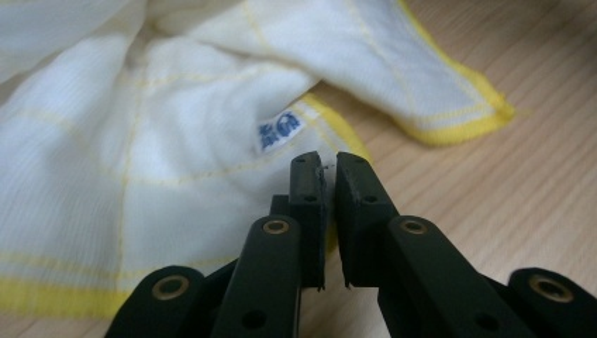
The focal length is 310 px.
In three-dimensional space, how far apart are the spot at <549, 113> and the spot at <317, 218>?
My estimate is 5.2 in.

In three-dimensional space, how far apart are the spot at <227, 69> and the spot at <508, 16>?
My estimate is 6.3 in.

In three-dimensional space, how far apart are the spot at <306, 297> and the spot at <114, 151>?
My estimate is 3.1 in.

